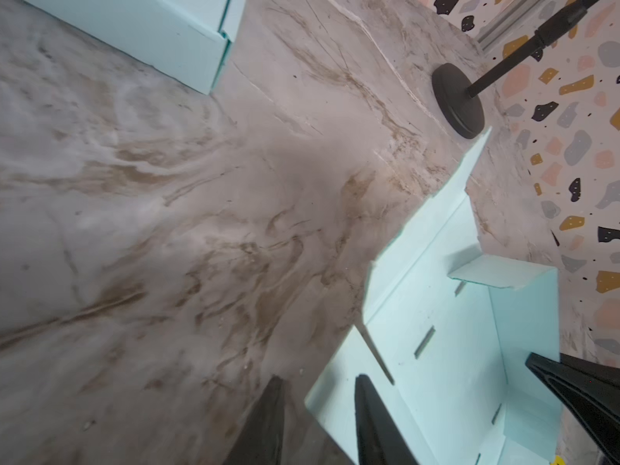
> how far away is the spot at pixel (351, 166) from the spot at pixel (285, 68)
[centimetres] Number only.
9.7
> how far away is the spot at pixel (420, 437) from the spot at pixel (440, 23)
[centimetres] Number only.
59.3
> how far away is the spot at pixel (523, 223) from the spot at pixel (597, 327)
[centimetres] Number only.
30.8
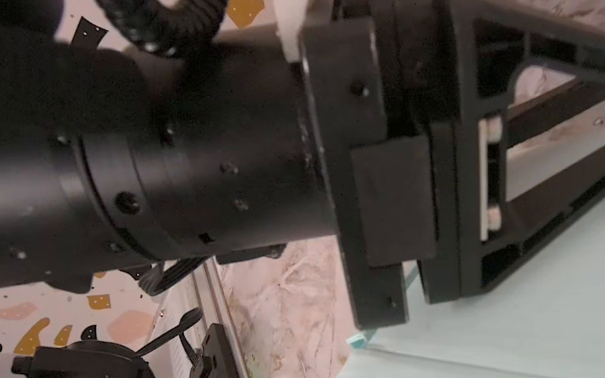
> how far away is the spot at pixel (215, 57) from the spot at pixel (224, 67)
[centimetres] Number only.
0.4
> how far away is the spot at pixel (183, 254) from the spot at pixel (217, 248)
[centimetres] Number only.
1.0
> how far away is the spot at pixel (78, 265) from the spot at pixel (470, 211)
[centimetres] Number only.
10.1
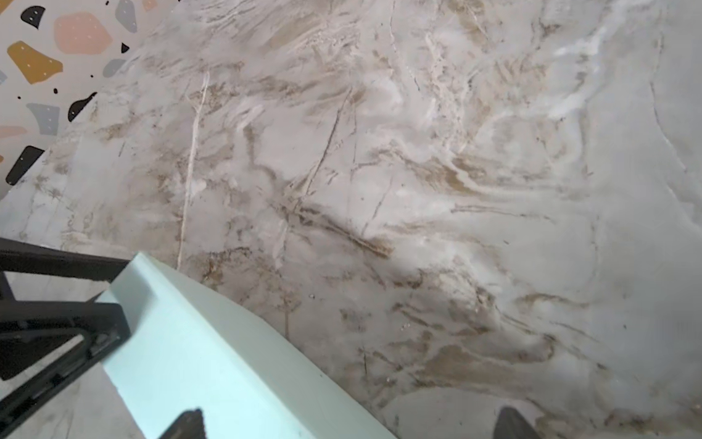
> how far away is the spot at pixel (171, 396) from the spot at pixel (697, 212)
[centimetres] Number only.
24.5
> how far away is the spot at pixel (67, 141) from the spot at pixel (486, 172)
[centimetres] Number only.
46.9
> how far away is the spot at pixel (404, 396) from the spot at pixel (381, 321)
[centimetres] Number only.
3.8
